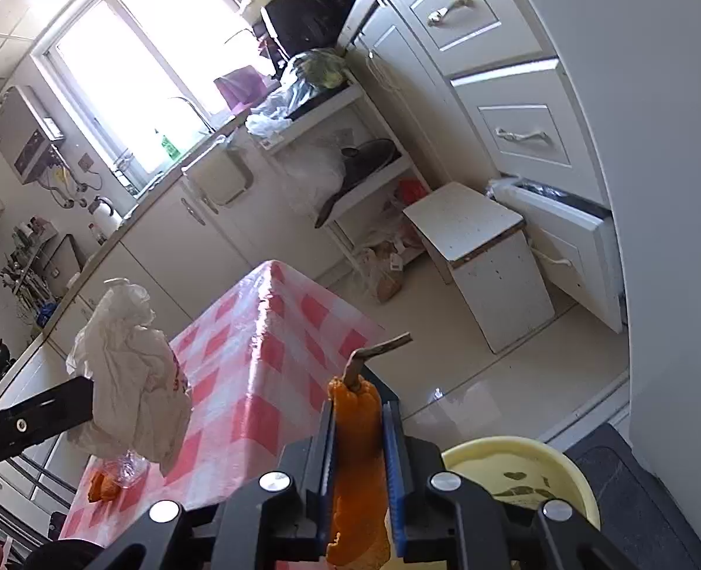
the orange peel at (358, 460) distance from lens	10.4 cm
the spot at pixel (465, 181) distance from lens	92.2 cm
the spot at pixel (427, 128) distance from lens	90.8 cm
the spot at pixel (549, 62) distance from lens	32.7 cm
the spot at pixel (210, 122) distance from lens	156.4 cm
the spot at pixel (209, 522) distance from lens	6.5 cm
